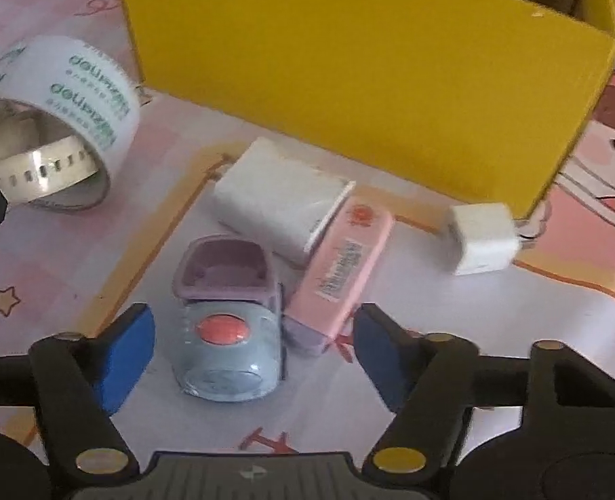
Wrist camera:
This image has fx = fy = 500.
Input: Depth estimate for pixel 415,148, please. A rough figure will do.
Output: The camera is 9 inches from pixel 415,148.
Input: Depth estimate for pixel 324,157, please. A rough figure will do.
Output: The camera is 10 inches from pixel 324,157.
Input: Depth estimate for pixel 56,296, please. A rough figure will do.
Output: The camera is 9 inches from pixel 56,296.
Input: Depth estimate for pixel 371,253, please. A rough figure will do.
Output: The camera is 9 inches from pixel 371,253.
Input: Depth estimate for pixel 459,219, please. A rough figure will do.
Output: The camera is 9 inches from pixel 459,219.
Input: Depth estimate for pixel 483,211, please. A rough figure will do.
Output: The camera is 9 inches from pixel 483,211.
